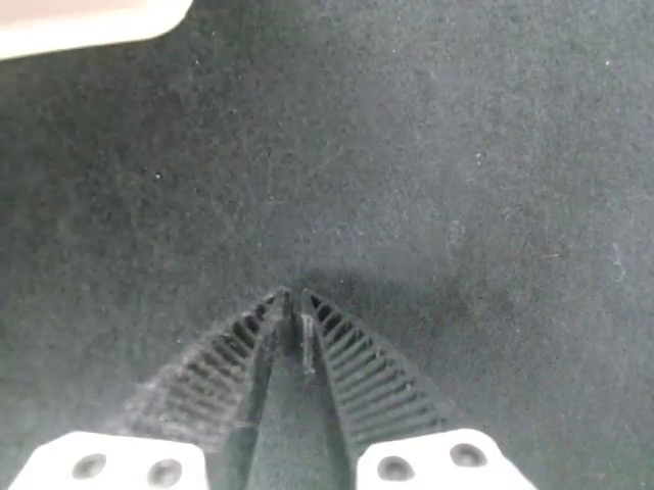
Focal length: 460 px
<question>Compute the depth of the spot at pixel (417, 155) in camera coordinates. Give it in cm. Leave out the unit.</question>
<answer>14</answer>
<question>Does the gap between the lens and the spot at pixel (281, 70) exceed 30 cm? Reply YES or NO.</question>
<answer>NO</answer>
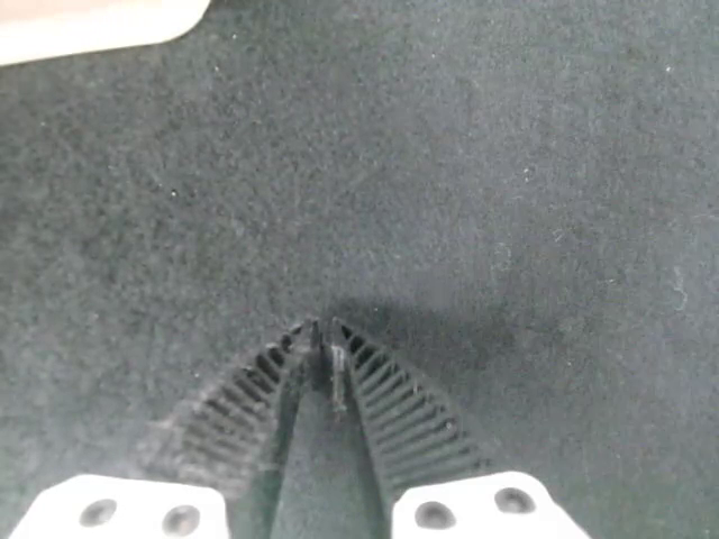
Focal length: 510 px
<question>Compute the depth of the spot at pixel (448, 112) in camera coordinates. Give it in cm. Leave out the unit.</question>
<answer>14</answer>
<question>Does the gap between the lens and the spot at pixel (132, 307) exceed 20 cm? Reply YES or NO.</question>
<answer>NO</answer>
